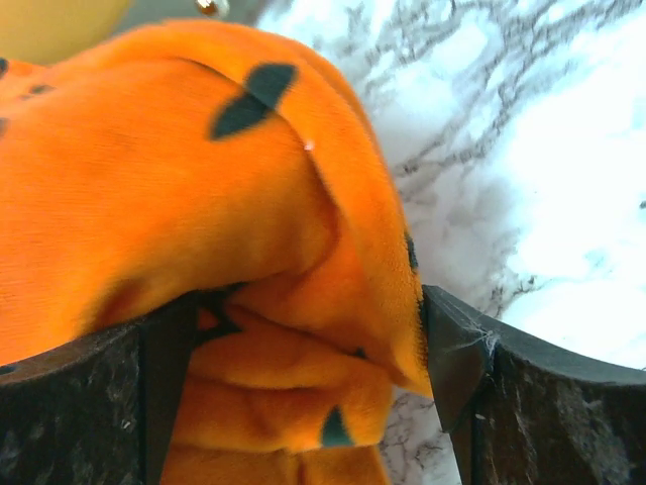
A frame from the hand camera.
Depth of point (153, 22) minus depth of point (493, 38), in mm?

The distance from the camera to point (153, 22) exceeds that to point (493, 38) by 49mm.

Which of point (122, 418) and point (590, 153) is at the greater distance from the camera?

Of point (122, 418) and point (590, 153), the more distant from the viewpoint is point (590, 153).

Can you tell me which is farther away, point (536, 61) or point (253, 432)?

Between point (536, 61) and point (253, 432), the object deeper in the scene is point (536, 61).

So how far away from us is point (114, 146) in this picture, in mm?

The distance between the lens and point (114, 146) is 108mm.

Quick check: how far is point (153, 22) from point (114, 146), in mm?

The Euclidean distance from point (153, 22) to point (114, 146) measures 214mm.

